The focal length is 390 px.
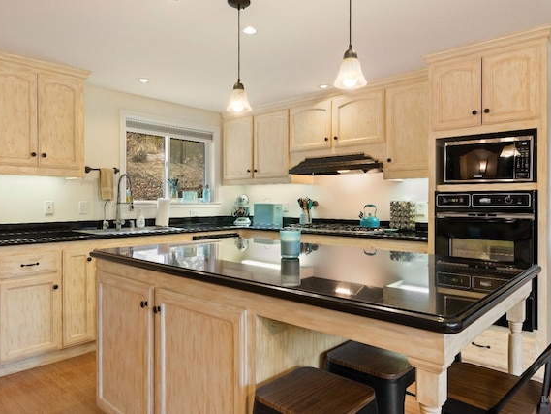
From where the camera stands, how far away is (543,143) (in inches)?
103

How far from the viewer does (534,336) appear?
8.74 ft

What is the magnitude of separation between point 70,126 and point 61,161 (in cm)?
31

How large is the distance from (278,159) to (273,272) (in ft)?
10.1

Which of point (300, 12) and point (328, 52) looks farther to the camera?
point (328, 52)

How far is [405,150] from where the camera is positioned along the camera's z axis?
3.56 m

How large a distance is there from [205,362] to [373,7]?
2120 millimetres

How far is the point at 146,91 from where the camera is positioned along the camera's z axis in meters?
3.98

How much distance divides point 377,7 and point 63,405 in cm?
302

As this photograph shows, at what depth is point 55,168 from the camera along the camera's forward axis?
10.5ft

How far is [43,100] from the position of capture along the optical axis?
3121 millimetres

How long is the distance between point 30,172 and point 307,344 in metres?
2.69

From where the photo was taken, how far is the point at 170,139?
178 inches

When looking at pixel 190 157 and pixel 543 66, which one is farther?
pixel 190 157

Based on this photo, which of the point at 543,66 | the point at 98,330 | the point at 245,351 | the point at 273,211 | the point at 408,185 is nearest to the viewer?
the point at 245,351

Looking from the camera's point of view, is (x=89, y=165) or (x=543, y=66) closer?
(x=543, y=66)

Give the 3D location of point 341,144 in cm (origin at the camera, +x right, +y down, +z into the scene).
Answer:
(67, -63, 398)

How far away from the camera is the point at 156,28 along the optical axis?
2.57 metres

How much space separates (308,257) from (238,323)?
0.58 m

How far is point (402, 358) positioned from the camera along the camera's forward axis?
1539mm

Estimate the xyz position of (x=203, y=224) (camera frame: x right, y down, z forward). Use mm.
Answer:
(-869, 211, 4709)

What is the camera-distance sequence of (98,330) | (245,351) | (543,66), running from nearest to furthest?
(245,351)
(98,330)
(543,66)

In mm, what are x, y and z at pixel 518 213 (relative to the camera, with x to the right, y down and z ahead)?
(1645, 46, 2691)
